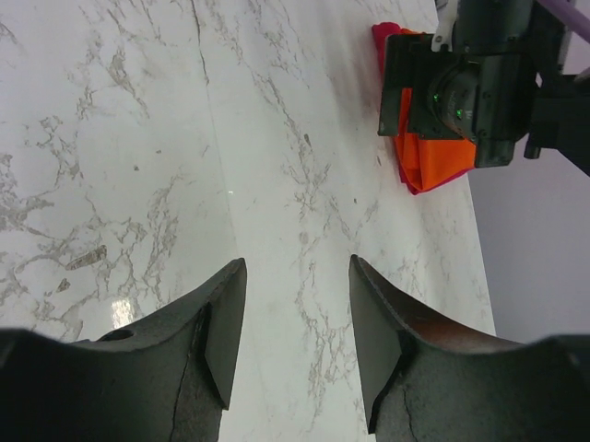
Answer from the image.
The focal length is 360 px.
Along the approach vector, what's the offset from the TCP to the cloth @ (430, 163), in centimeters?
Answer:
29.0
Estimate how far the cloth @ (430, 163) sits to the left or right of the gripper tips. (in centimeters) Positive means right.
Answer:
17.8
